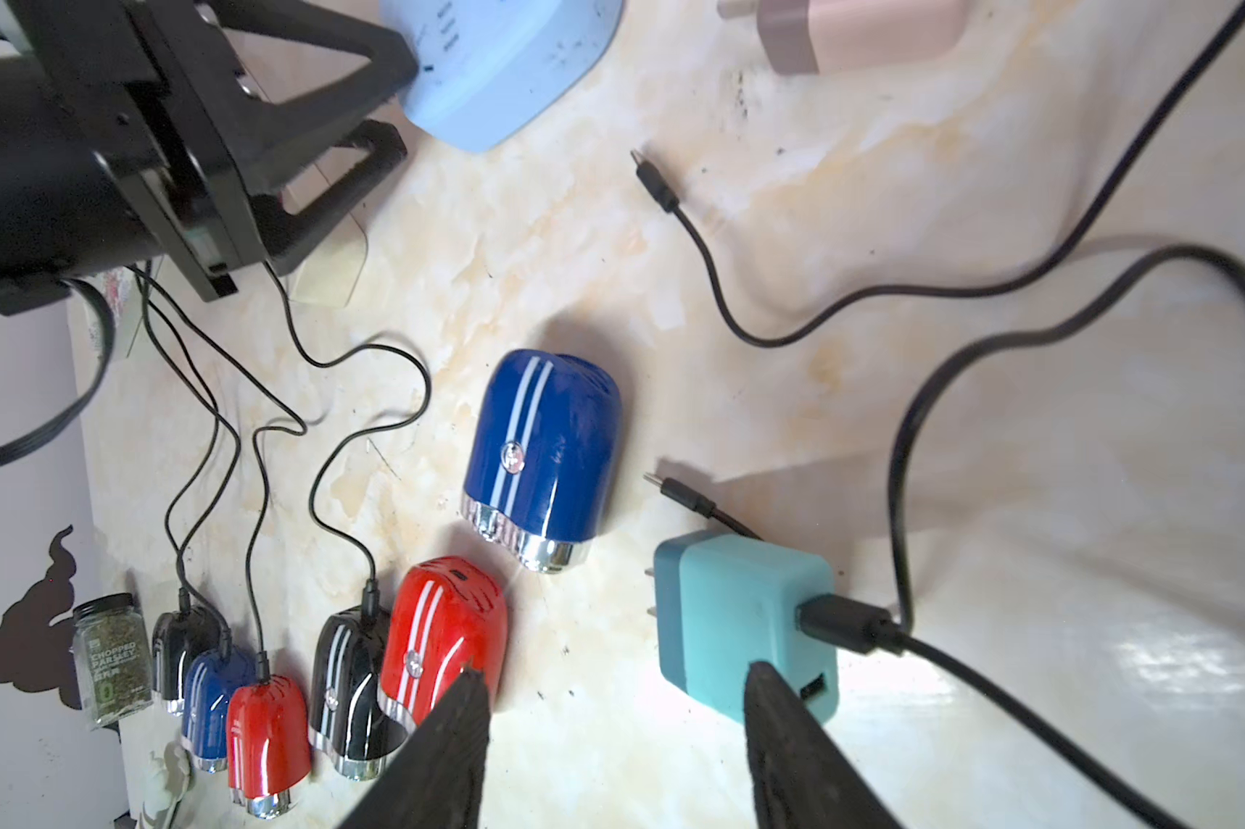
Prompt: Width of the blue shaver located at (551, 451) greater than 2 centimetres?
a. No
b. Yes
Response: b

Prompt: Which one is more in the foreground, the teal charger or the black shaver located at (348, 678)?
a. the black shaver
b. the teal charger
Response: b

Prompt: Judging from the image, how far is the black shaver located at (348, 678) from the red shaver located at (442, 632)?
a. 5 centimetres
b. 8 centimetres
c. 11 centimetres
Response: b

